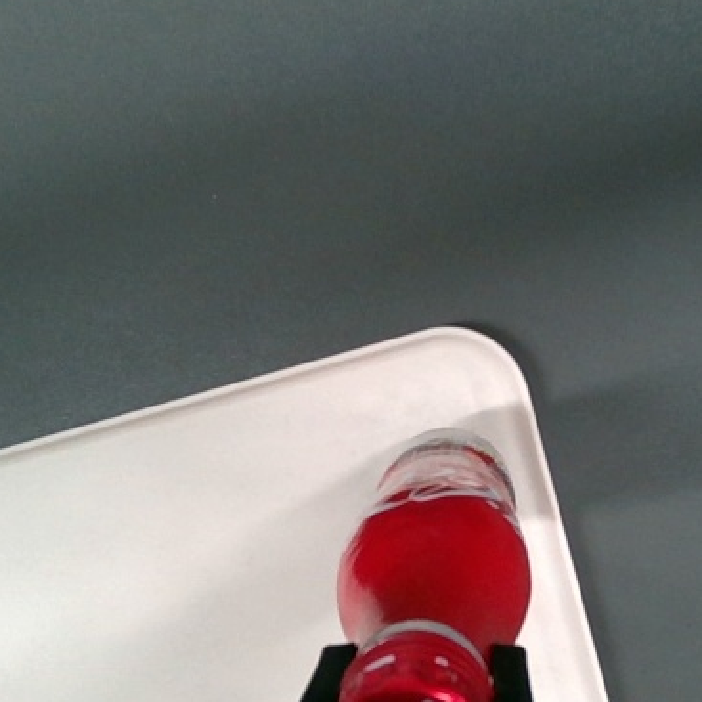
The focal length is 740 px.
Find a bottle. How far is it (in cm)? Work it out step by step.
Position in the image: (433, 576)
Endpoints: (341, 622), (519, 629)
Apparent size = √((519 − 341)² + (629 − 622)²) = 178 px
Actual size ≈ 4.2 cm
Depth = focal length × actual size ÷ apparent size = 740 × 4.2 ÷ 178 = 17.5 cm
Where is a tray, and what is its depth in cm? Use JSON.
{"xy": [65, 597], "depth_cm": 34.6}
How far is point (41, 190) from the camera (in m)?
0.307
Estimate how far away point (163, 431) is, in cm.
32.9
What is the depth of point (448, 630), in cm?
13.6
